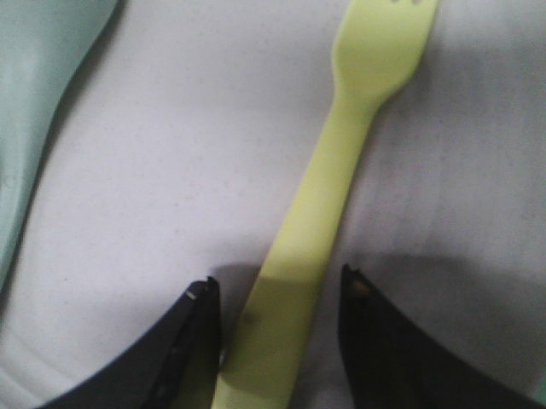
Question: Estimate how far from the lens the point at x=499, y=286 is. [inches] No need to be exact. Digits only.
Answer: 5

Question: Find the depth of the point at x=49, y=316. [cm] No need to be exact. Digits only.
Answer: 14

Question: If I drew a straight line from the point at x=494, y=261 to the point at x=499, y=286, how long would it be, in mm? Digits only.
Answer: 7

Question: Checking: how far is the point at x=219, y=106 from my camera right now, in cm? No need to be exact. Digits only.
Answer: 13

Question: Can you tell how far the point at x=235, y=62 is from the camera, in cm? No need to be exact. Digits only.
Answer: 13

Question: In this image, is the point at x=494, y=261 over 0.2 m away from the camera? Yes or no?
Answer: No.

